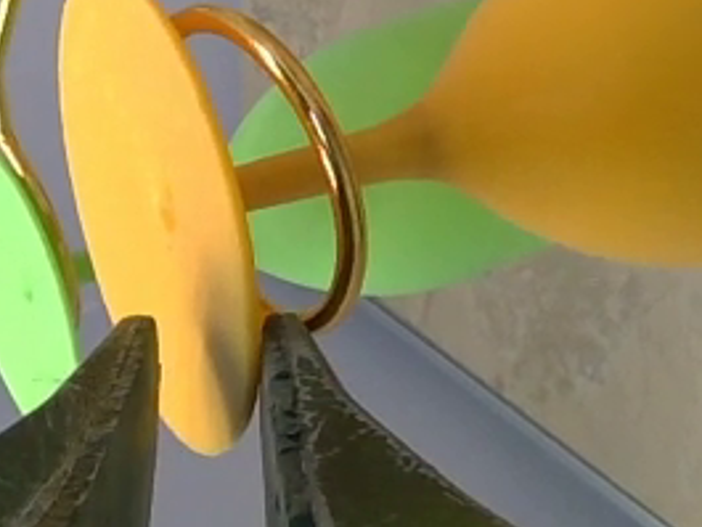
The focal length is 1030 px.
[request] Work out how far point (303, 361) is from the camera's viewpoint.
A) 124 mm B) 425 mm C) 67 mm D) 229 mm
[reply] A
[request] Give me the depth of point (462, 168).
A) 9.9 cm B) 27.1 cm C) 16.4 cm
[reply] C
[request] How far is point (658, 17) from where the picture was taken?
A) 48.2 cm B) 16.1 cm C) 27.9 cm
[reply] B
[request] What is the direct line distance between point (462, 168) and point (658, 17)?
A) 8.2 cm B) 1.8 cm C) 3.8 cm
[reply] C
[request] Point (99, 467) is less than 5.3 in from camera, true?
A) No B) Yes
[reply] B
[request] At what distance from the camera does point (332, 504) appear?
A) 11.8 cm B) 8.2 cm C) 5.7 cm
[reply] B
